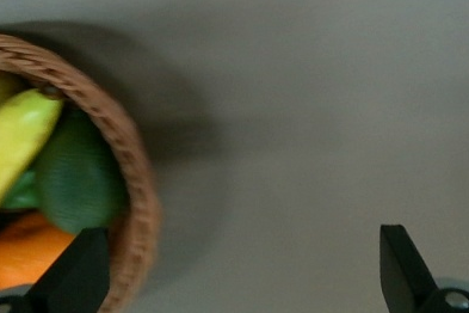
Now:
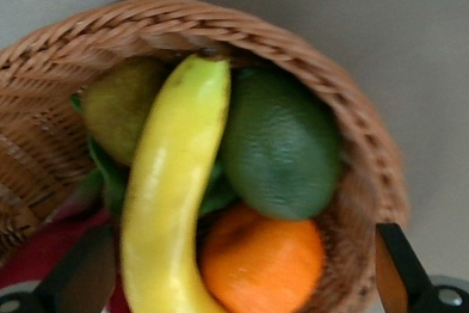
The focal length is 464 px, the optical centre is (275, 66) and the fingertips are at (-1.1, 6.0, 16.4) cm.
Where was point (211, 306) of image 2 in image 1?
out of view
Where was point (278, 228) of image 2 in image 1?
[56, 236]
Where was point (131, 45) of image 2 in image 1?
[2, 64]
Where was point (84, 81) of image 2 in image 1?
out of view
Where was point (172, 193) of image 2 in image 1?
out of view
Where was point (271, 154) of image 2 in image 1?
[66, 178]
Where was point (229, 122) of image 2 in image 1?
[48, 145]
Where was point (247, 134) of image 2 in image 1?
[55, 157]
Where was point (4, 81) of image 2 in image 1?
out of view
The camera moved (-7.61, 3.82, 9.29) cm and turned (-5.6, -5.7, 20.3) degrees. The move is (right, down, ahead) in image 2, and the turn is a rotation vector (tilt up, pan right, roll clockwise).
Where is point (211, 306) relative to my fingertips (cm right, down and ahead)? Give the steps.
Same point in image 1: out of view, so can't triangulate
Estimated depth ≈ 24.8 cm
Right of the camera ≈ -3.4 cm
Down from the camera ≈ 13.0 cm
From the fingertips = (right, down, depth) - fingertips = (-3.4, 13.0, 24.8) - (-1.1, 6.0, 16.4) = (-2.3, 7.0, 8.4) cm
Is that point where the fingertips would close? no
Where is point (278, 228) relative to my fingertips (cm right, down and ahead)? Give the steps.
Same point in image 1: (56, 236)
Lens distortion: small
Corrected for the turn = (56, 236) rotated by (5.6, 5.7, -20.3) degrees = (175, 235)
Parallax in x = 175 - 278 = -103 px
Pixels from centre = 175 - 275 = -100 px
Depth = (focal length * move right - pixels from centre * move ahead) / parallax = (464 * (-7.61) - (-100) * 9.29) / (-103) = (-3531.04 - (-929)) / (-103) = -2602.04 / (-103) = 25.3 cm
Right of the camera = (x - centre x) * depth / focal length = (278 - 275) * 25.3 / 464 = 0.2 cm
Down from the camera = (y - centre y) * depth / focal length = (228 - 66) * 25.3 / 464 = 8.8 cm
From the fingertips = (right, down, depth) - fingertips = (0.2, 8.8, 25.3) - (-1.1, 6.0, 16.4) = (1.3, 2.8, 8.9) cm
Is that point where the fingertips would close? no
